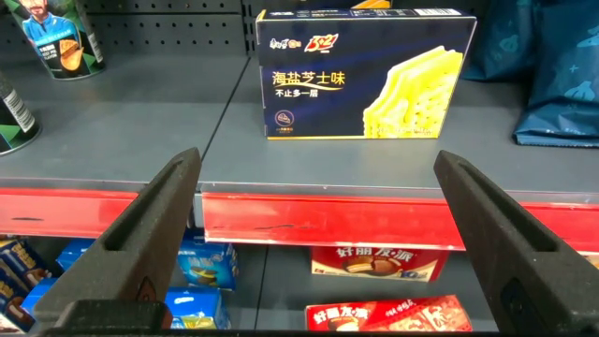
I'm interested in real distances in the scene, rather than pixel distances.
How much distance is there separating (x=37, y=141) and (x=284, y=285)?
46.8cm

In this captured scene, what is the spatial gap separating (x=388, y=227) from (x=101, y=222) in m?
0.236

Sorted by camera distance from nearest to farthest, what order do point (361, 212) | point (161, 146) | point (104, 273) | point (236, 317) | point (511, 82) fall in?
point (104, 273) < point (361, 212) < point (161, 146) < point (511, 82) < point (236, 317)

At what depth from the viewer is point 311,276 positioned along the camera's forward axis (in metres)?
0.626

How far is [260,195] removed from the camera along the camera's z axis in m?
0.245

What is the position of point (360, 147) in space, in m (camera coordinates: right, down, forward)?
(0.058, -0.019, 0.284)

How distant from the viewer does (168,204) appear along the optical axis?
89 millimetres

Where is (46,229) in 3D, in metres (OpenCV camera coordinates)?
(-0.212, 0.052, 0.255)

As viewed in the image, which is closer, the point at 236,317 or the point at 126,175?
the point at 126,175

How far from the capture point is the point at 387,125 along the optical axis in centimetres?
28.9

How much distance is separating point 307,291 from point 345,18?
0.511 m

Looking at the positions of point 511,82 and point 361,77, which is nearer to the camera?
point 361,77

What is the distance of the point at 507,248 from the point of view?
0.079 meters

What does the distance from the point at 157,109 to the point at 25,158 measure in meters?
0.125

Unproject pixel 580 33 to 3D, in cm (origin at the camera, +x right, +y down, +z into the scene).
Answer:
(24.8, -11.9, 26.9)

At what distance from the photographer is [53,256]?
24.04 inches

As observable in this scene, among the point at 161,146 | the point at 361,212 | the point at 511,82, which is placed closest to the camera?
the point at 361,212

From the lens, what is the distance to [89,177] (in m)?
0.252

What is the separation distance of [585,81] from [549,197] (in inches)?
4.38

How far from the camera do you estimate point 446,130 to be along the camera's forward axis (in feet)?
1.000

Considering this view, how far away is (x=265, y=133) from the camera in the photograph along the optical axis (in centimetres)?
29.2

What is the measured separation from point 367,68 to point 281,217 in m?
0.146

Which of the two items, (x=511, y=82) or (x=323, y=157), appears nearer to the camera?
(x=323, y=157)
